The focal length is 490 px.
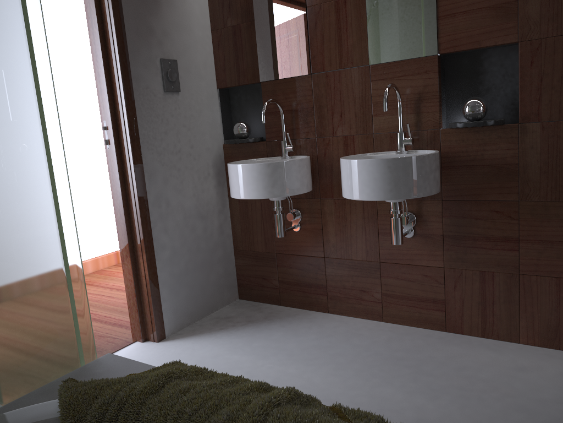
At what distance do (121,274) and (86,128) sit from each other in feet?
3.91

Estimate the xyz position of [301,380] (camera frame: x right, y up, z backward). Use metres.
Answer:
(0.08, -0.69, -1.99)

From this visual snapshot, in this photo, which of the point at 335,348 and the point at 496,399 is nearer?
the point at 496,399

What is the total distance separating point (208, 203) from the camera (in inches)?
109

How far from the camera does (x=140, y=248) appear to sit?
2410 mm

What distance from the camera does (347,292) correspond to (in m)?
2.58

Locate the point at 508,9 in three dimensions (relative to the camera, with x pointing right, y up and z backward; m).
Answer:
(0.90, 0.80, -1.92)

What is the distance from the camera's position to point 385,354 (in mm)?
2150

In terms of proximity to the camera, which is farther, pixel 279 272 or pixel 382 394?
pixel 279 272

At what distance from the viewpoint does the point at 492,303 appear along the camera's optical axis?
85.4 inches

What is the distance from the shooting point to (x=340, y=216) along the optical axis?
8.24ft

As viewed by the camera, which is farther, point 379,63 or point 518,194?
point 379,63

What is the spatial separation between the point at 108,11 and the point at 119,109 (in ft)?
1.43

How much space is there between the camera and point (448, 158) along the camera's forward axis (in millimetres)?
2160

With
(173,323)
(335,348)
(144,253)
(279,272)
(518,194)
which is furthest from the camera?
(279,272)

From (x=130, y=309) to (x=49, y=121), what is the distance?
1.50 metres

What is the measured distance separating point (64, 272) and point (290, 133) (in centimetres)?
158

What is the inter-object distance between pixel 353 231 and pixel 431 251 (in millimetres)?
401

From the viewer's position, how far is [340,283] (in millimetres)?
2591

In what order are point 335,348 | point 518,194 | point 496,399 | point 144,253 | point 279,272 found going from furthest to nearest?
1. point 279,272
2. point 144,253
3. point 335,348
4. point 518,194
5. point 496,399

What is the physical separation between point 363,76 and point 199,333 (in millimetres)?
1536

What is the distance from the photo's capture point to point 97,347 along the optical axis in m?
2.47

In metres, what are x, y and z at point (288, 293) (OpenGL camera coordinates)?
(0.04, -0.47, -2.79)
